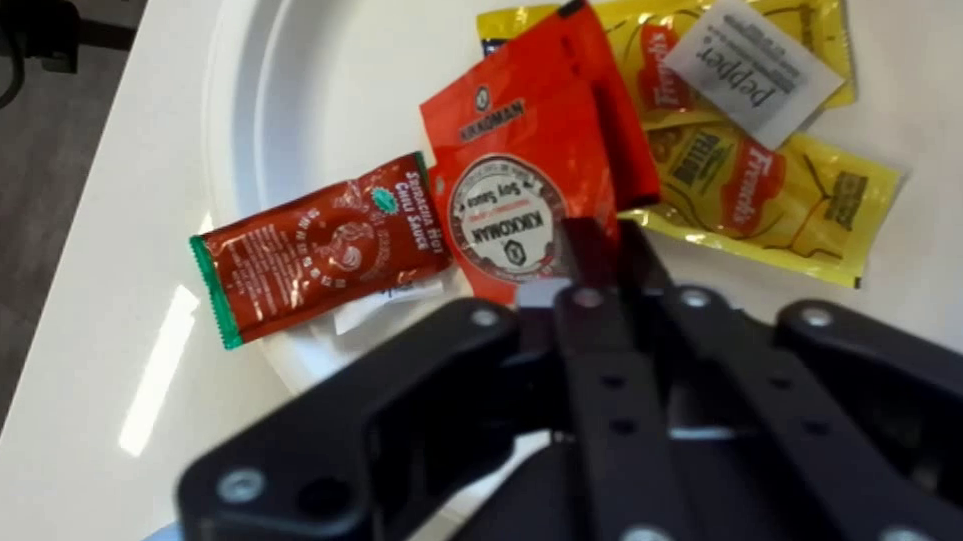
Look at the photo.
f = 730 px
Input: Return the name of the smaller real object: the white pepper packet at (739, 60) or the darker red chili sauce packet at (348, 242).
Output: white pepper packet
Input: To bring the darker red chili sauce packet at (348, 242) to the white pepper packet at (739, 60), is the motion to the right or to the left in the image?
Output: right
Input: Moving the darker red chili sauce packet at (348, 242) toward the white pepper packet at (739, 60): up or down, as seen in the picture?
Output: up
